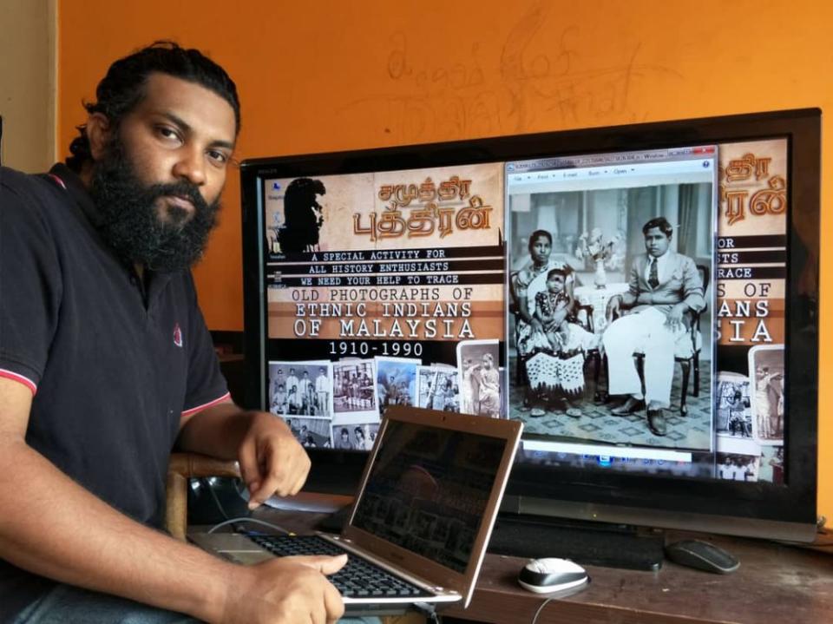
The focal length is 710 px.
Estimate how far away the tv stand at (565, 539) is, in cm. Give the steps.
Edge pixels: (491, 533), (664, 551)
Actual size ≈ 26.9 cm
Size in pixels = √((664 − 491)² + (551 − 533)²) = 174 px
Depth = focal length × actual size ÷ size in pixels = 710 × 26.9 ÷ 174 = 109.8 cm
